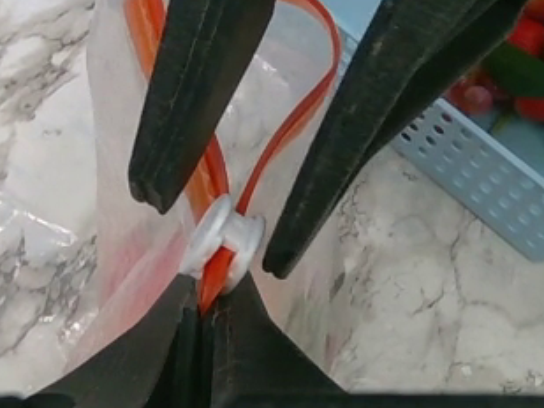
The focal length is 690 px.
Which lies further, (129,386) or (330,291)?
(330,291)

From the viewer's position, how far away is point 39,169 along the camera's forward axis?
44.2 cm

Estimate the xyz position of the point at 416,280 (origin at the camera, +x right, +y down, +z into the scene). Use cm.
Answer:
(9.2, 4.9, 44.7)

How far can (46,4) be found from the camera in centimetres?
49.2

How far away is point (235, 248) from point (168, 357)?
31mm

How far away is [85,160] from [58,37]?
10.1 centimetres

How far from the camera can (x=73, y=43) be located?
0.482 metres

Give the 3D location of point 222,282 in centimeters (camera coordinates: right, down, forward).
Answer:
(-0.9, 1.4, 12.4)

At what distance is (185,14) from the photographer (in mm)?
106

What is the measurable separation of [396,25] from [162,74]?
3.7 cm

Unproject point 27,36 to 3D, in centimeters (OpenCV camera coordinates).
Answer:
(-17.4, -11.9, 48.0)

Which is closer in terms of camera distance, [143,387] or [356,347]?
[143,387]

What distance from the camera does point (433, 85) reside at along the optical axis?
134mm

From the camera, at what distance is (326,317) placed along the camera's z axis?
0.423m

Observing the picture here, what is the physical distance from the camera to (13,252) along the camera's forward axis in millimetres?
418

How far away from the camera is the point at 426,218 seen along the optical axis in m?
0.465

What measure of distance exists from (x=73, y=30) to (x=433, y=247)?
29.3cm

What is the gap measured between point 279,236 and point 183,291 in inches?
0.81

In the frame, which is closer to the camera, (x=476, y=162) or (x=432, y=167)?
(x=476, y=162)

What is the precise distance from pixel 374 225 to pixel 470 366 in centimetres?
10.6

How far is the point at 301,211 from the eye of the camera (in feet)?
0.367

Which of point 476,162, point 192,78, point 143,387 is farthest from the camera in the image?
point 476,162

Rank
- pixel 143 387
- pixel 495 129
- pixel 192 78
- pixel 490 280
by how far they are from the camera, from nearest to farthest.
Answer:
1. pixel 143 387
2. pixel 192 78
3. pixel 490 280
4. pixel 495 129
